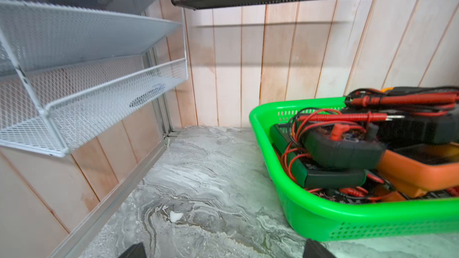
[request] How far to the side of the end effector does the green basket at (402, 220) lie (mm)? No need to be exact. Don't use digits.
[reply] Right: one hundred forty-one millimetres
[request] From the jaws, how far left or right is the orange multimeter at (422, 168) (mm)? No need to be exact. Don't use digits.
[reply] Right: one hundred ninety-eight millimetres
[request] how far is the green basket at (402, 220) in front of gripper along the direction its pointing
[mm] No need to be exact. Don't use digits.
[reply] Thirty-four millimetres
